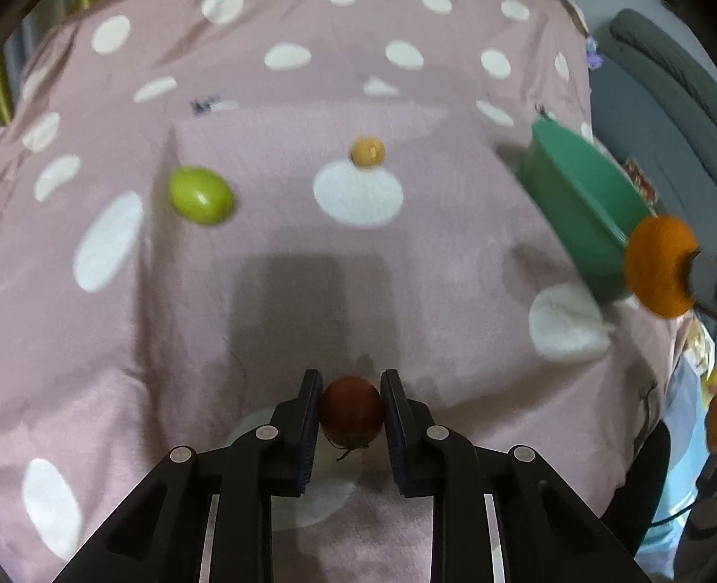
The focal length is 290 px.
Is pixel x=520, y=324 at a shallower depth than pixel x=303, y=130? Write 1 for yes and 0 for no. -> 1
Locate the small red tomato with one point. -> x=352, y=408
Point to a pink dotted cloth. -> x=284, y=288
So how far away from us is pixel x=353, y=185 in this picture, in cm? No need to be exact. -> 21 cm
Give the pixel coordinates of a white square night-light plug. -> not in view
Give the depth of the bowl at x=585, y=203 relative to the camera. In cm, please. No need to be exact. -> 15 cm
